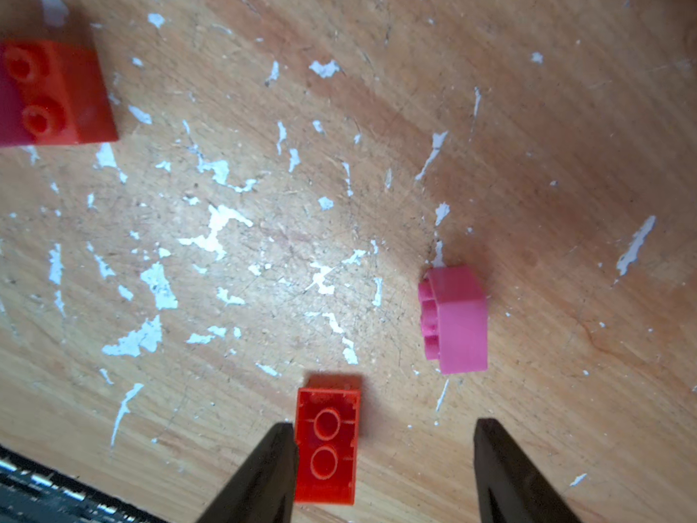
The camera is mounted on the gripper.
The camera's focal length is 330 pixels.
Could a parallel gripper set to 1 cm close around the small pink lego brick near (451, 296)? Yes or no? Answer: No
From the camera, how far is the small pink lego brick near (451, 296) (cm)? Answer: Roughly 13.0 cm
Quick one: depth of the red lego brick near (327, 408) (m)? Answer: Roughly 0.174 m
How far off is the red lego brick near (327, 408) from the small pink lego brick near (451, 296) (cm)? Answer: Roughly 9.4 cm
